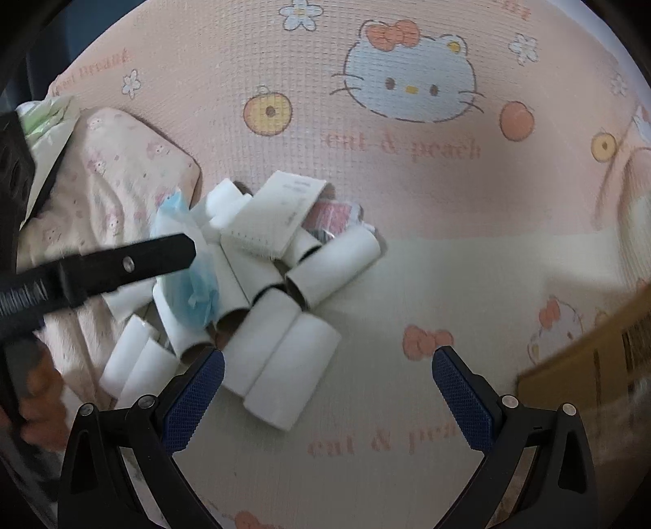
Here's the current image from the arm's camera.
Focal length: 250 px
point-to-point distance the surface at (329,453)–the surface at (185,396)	6.4 inches
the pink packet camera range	11.7 inches
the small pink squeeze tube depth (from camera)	Small pink squeeze tube not visible
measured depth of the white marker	No white marker visible
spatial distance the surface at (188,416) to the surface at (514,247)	15.0 inches
